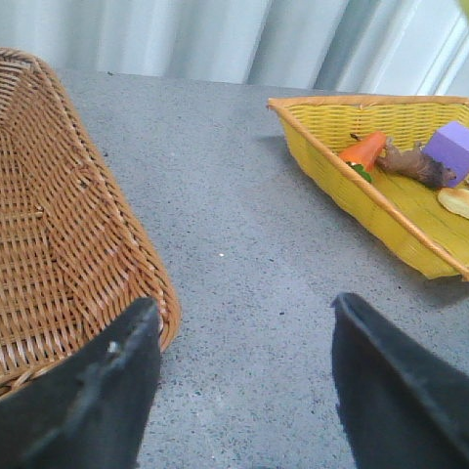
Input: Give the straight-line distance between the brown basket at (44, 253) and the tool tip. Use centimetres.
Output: 25.4
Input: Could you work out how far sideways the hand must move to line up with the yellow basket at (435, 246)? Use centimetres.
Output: 16.2 to the right
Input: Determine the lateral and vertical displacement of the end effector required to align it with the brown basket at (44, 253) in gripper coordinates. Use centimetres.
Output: 13.4 to the left, then 6.8 down
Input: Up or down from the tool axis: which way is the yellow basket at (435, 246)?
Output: down
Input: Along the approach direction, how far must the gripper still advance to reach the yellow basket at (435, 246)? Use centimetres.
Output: 27.0
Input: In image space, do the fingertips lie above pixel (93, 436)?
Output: yes
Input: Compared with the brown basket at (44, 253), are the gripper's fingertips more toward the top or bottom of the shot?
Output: bottom
